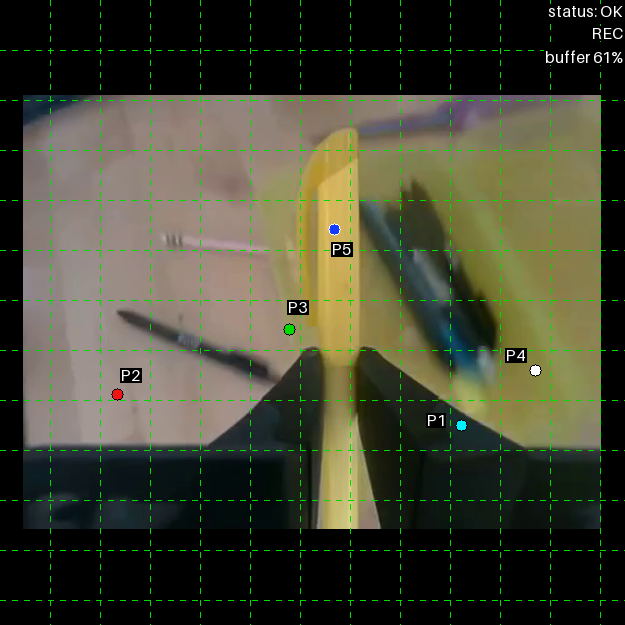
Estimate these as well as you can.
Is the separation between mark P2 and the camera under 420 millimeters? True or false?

true

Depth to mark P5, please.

Close to 107 millimeters.

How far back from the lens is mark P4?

Depth: 249 millimeters.

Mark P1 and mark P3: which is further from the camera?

Farther: mark P3

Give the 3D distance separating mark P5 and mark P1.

~61 millimeters

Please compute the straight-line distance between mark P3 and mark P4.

approx 163 millimeters

